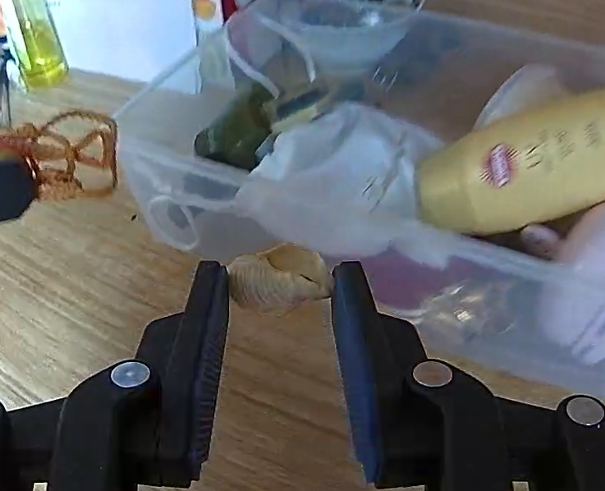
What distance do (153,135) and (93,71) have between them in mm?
202

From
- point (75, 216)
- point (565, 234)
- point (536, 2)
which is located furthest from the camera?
point (536, 2)

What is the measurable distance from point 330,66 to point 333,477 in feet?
0.805

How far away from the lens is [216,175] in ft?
0.597

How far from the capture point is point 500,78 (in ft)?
0.840

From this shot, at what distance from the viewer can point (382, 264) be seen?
17.8 cm

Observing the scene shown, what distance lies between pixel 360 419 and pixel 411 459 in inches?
0.46

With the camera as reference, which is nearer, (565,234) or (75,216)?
(565,234)

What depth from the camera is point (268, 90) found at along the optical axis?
262mm

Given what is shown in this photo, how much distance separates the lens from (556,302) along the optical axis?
146 mm

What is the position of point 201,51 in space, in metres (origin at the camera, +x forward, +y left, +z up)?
(0.243, 0.052, 0.098)

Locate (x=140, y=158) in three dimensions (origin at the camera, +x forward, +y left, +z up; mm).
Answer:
(201, 67, 35)

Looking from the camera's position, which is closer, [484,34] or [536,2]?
[484,34]

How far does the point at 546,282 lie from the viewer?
14.0 cm

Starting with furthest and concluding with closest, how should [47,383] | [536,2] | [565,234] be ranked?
1. [536,2]
2. [47,383]
3. [565,234]

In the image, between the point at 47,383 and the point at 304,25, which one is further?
the point at 304,25

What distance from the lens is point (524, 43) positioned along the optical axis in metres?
0.233

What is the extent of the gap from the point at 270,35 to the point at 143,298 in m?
0.177

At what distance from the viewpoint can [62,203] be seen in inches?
11.03

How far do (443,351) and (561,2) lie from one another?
27.0cm

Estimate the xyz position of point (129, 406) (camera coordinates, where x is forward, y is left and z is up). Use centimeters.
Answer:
(7.2, 2.6, -2.6)

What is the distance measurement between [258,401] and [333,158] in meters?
0.106

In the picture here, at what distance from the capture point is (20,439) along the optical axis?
6.7 centimetres
